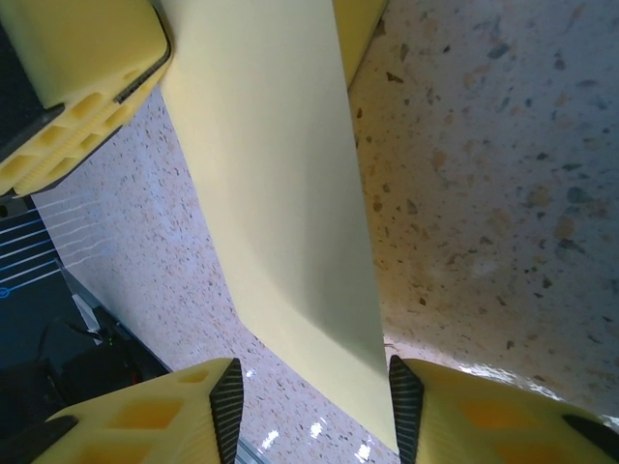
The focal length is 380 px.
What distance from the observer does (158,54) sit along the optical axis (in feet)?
0.328

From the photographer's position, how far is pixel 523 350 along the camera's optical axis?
8.3cm

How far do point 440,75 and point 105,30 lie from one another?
7.7cm

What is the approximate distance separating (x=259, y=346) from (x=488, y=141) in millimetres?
144

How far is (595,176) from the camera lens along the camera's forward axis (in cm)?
6.1

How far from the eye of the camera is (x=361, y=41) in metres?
0.080

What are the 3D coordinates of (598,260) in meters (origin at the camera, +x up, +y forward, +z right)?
(-0.004, 0.065, 0.050)

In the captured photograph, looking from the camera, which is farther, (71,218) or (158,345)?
(71,218)

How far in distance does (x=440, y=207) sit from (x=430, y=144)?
14mm

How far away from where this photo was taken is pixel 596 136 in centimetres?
5.9

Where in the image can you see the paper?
(280, 193)

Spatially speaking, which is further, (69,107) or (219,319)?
(219,319)

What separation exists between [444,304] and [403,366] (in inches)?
0.81

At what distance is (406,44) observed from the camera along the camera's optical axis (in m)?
0.074

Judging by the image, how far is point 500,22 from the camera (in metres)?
0.062

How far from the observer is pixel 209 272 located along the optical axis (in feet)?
0.620

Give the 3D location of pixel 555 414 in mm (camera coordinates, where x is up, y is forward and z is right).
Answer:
(-30, 63, 41)

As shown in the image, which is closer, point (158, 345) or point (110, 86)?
point (110, 86)
